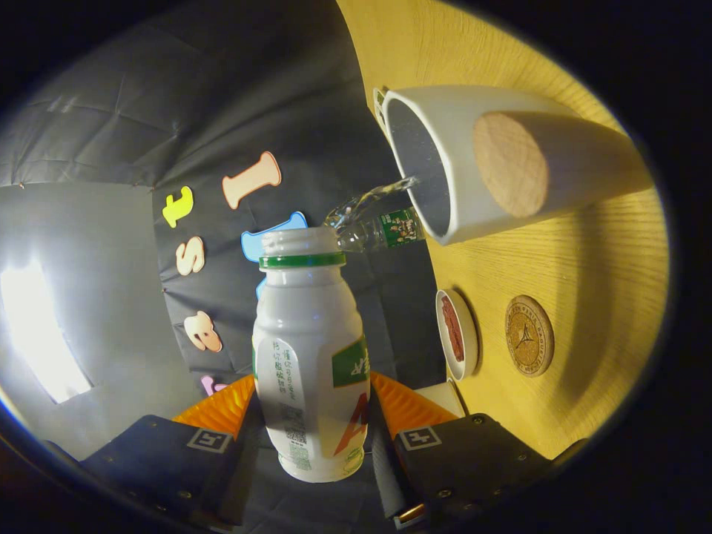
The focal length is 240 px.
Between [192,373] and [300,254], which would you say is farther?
[192,373]

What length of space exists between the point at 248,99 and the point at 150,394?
6.130ft

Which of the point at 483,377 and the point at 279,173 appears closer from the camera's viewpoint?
the point at 483,377

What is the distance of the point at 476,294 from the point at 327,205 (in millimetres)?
634

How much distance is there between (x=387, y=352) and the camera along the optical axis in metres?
0.745

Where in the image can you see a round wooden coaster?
[529,336]

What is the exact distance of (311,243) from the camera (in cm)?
9.6

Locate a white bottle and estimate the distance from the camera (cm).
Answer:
(308, 348), 8.6 cm

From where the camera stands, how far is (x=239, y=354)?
0.916 metres

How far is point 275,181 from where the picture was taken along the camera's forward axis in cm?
85.4

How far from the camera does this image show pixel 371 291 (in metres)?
0.761

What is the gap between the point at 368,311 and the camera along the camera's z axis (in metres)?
0.764

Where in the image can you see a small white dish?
(456, 334)

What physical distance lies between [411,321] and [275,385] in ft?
2.251

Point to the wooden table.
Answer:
(578, 245)

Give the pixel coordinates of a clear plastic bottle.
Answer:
(375, 222)

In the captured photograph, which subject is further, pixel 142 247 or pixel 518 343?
pixel 142 247

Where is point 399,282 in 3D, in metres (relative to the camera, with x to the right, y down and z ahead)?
(0.134, 0.055, 0.738)

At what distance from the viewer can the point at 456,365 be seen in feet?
1.256

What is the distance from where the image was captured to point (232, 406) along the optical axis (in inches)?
3.17

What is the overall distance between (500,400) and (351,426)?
0.244 meters

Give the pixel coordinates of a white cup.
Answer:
(467, 164)

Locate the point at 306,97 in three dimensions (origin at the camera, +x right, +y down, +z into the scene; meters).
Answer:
(-0.148, -0.735, 0.686)
